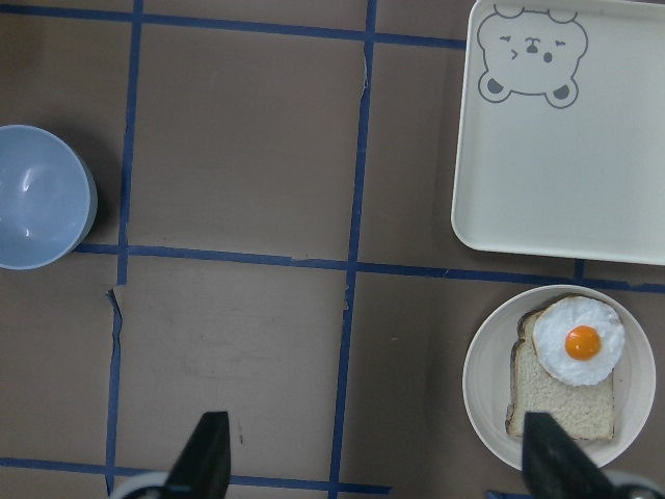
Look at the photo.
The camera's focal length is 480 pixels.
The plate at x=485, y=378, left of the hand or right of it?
right
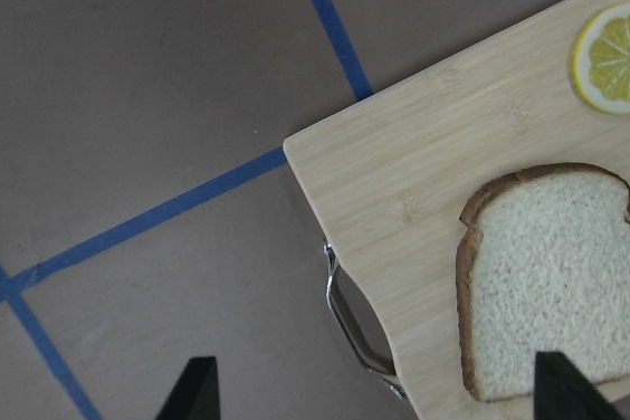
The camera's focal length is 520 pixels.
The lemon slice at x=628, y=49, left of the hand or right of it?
right
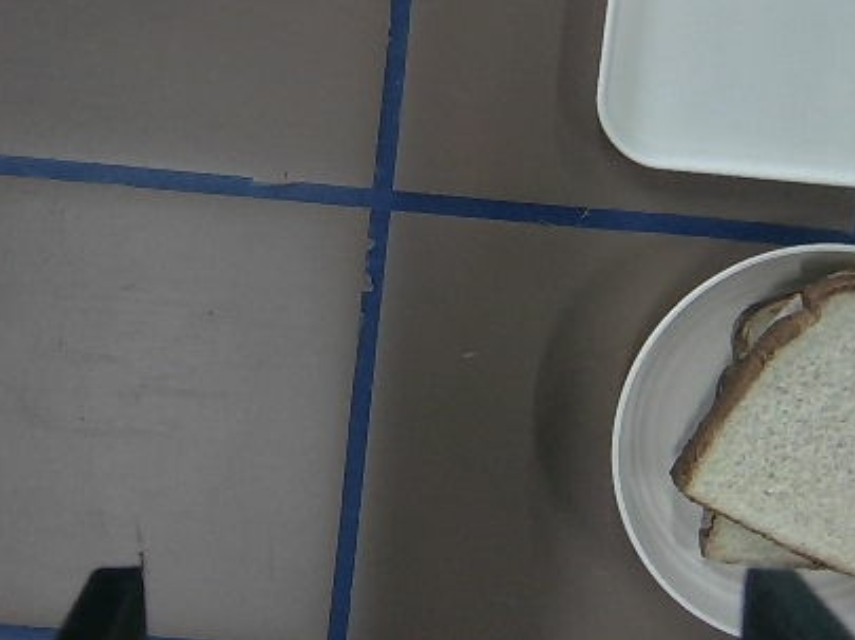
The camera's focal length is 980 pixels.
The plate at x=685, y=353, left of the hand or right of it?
right
